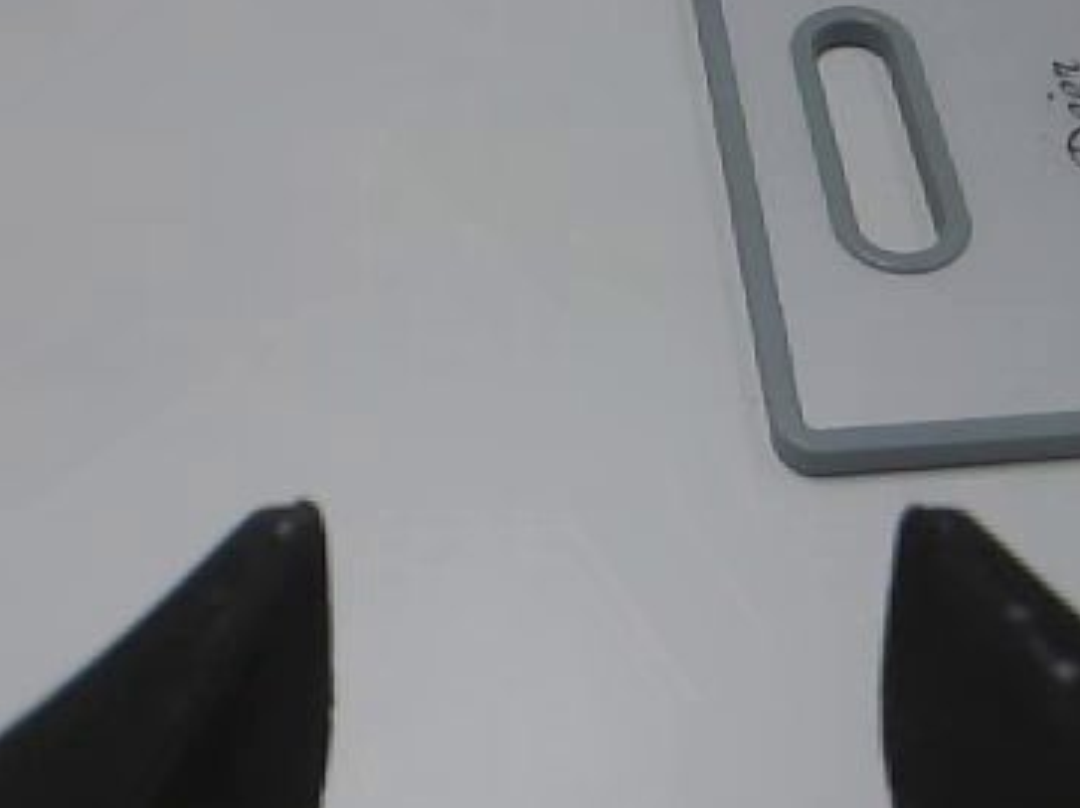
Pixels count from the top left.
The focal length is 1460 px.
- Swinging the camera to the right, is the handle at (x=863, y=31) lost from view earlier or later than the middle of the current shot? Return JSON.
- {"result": "later"}
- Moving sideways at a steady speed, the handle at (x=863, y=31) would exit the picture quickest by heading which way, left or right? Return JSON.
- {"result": "right"}
